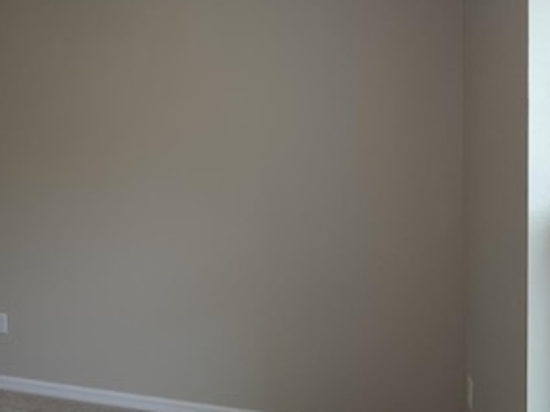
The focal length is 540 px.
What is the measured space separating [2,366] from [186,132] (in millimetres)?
1877

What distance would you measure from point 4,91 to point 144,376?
1886mm

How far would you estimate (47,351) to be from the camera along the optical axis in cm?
312

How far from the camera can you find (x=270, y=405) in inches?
117

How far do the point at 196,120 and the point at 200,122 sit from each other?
24 millimetres

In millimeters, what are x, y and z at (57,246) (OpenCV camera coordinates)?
(-1294, 247, 3057)

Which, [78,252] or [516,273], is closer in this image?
[516,273]

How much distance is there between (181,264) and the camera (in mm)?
2965

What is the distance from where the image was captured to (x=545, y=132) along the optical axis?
5.44ft

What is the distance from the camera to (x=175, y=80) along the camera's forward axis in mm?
2880

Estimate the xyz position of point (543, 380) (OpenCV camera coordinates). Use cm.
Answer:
(68, 45, 169)

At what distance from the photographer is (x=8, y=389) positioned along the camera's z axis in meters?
3.15

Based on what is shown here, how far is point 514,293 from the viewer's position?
6.05ft

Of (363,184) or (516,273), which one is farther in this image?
(363,184)

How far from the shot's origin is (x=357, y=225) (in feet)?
9.30

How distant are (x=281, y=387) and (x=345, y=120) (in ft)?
4.59

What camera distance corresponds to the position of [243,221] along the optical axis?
2902 millimetres

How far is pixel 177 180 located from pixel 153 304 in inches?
27.9

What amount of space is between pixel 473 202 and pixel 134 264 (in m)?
1.69

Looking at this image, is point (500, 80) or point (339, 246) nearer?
point (500, 80)

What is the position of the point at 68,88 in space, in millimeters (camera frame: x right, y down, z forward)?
(-1201, -692, 2970)
